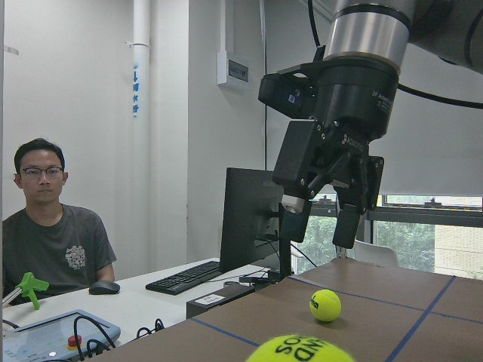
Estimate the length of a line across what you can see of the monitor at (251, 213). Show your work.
Actual size ≈ 31.7 cm
Opposite edges: (248, 263), (255, 169)
Apparent size = √((255 − 248)² + (263 − 169)²) = 94 px
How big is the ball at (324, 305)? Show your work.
Actual size ≈ 6.9 cm
Opposite edges: (314, 316), (336, 294)
Apparent size = √((336 − 314)² + (316 − 294)²) = 31 px
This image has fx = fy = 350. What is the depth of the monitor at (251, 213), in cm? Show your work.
Distance from the camera = focal length × actual size / apparent size = 350 × 31.7 / 94 = 118.0 cm
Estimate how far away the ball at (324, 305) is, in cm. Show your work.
Distance from the camera = focal length × actual size / apparent size = 350 × 6.9 / 31 = 77.9 cm
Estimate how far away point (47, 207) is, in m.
1.410
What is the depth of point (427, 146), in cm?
234.5
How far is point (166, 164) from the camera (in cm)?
255.9
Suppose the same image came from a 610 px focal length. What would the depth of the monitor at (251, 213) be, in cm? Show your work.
Distance from the camera = focal length × actual size / apparent size = 610 × 31.7 / 94 = 205.7 cm
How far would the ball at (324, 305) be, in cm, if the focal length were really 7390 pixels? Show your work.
Distance from the camera = focal length × actual size / apparent size = 7390 × 6.9 / 31 = 1644.9 cm
